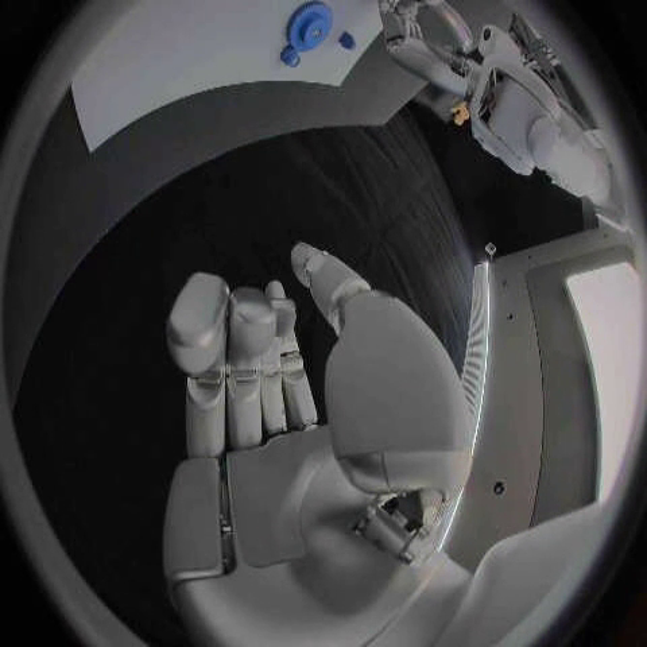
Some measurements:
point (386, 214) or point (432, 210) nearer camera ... point (386, 214)
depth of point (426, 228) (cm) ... 124.8
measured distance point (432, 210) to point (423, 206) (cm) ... 18.0
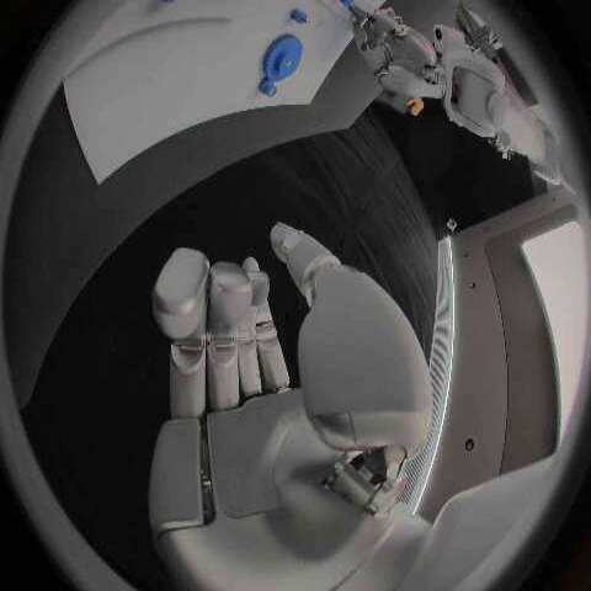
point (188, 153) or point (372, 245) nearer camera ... point (188, 153)
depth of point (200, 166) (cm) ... 22.4
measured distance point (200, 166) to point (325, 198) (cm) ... 75.9
